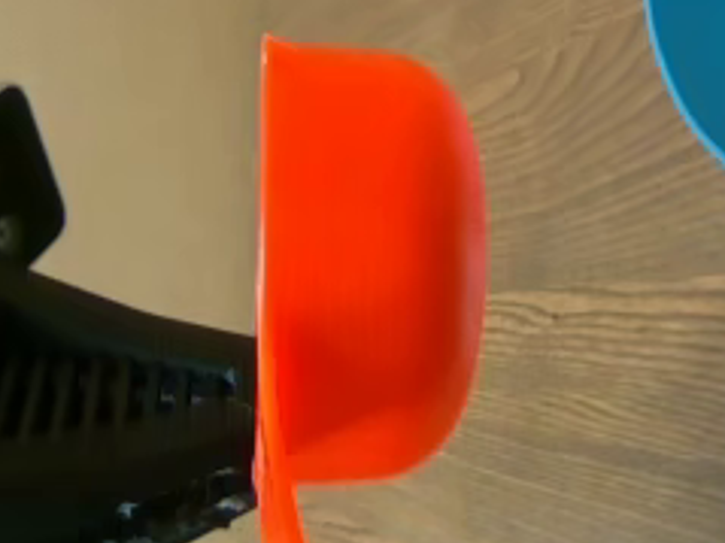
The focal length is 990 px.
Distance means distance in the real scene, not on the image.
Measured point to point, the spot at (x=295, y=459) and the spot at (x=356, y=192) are 0.034 meters apart.
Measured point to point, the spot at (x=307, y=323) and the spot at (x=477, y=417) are 0.445 meters apart.
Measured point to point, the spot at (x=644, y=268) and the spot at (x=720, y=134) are 0.184 meters apart.
